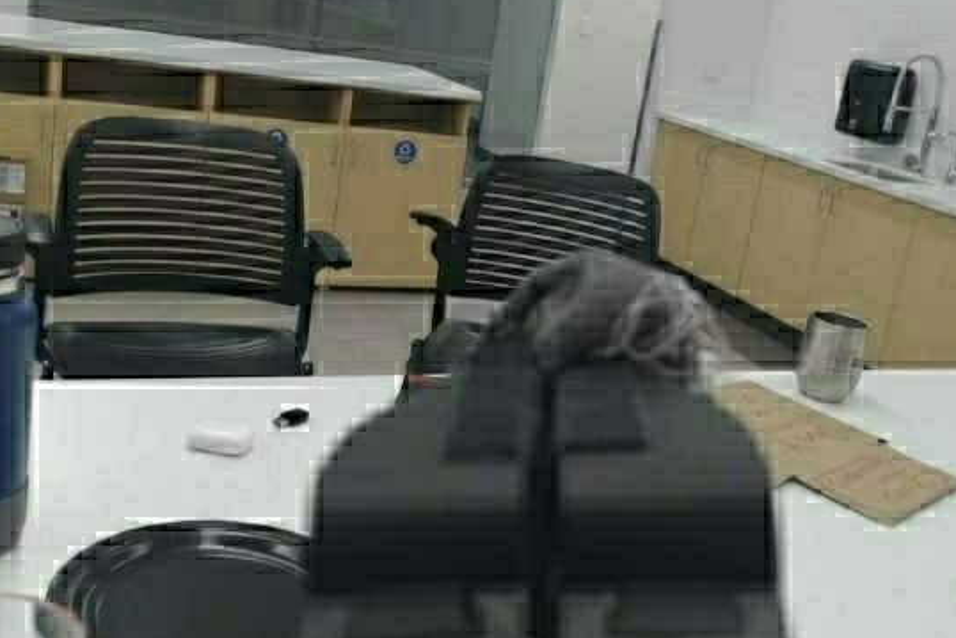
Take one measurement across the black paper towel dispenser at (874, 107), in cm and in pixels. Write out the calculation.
True size ≈ 27.4 cm
Edges: (867, 137), (885, 65)
Size in pixels = √((885 − 867)² + (137 − 65)²) = 74 px
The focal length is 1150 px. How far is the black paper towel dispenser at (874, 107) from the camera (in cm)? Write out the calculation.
Distance from the camera = focal length × true size / size in pixels = 1150 × 27.4 / 74 = 425.8 cm
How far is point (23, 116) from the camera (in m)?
3.662
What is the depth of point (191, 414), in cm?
110.0
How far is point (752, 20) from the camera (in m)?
4.900
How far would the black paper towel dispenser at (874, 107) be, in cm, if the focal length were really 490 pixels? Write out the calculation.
Distance from the camera = focal length × true size / size in pixels = 490 × 27.4 / 74 = 181.4 cm
